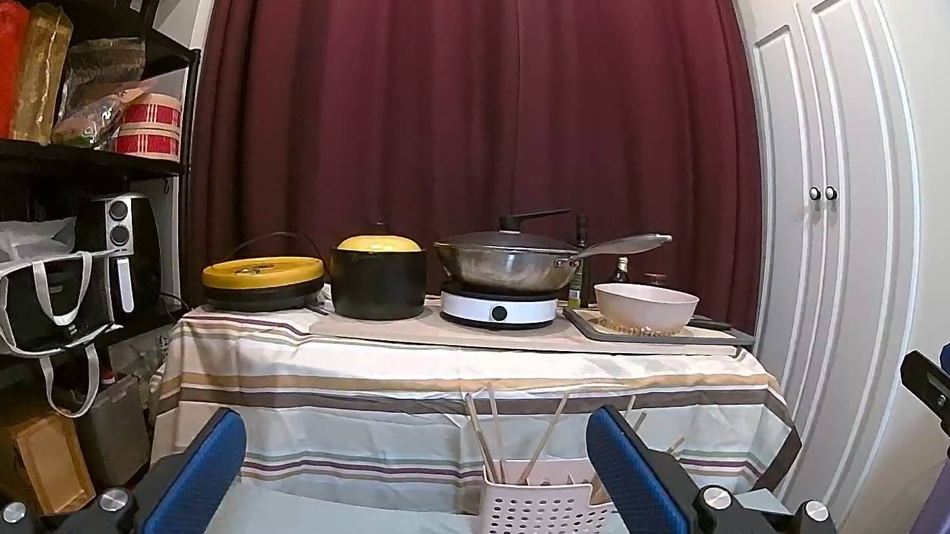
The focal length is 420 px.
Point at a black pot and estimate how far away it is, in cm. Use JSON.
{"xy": [378, 278], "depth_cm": 84.0}
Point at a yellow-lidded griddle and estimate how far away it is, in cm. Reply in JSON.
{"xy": [261, 280], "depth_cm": 81.1}
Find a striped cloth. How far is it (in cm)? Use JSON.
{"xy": [417, 386], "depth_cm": 67.8}
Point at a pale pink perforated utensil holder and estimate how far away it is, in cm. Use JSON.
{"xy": [536, 522], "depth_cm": 46.1}
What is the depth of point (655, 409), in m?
0.63
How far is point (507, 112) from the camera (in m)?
1.07
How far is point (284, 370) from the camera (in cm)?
71.3
